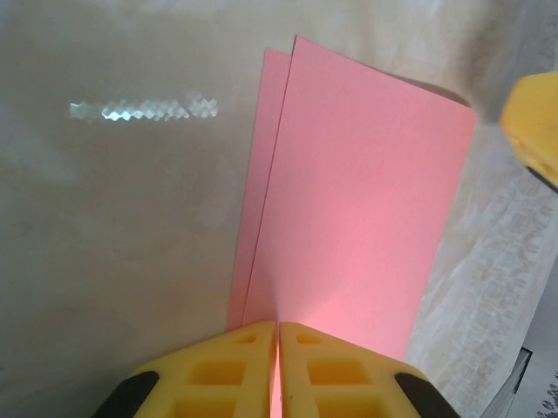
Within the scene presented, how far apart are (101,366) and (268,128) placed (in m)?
0.057

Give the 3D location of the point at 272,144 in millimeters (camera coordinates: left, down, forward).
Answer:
(0, -14, 73)

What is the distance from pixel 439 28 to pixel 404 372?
94mm

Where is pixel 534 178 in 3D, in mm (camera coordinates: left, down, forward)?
(-168, -22, 219)

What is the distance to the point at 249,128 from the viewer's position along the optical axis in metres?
0.068

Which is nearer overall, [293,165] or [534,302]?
[293,165]

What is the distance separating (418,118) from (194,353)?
9.2cm

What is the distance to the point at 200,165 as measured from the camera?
0.064 meters

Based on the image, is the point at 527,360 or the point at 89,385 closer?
the point at 89,385

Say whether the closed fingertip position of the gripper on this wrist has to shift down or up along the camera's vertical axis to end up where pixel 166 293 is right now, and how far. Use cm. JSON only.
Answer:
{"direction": "up", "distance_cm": 1.8}

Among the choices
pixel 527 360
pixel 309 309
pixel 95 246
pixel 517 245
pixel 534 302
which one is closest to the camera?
pixel 95 246

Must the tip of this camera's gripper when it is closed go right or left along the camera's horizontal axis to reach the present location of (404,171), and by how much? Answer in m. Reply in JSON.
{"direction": "right", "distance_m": 0.042}

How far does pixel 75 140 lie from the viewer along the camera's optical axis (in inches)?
1.96

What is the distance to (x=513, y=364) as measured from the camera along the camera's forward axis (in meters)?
0.458

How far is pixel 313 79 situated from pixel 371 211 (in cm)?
4.8

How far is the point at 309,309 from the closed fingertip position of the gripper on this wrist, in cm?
1.4

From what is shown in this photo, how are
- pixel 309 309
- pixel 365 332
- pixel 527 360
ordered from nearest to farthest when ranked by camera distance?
pixel 309 309, pixel 365 332, pixel 527 360

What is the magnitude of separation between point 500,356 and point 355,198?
1.239ft

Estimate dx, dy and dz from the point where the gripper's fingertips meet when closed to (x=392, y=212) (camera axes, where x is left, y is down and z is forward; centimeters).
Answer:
(-3.9, -3.4, 2.1)

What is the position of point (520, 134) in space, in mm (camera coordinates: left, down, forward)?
(-77, -24, 106)

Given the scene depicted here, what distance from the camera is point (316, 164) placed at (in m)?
0.084

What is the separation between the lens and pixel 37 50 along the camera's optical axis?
4.4 cm

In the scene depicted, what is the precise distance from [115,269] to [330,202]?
0.180 ft

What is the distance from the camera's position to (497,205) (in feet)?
0.618

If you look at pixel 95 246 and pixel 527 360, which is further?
pixel 527 360

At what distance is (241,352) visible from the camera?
7.1 centimetres

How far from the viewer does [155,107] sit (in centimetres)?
5.6
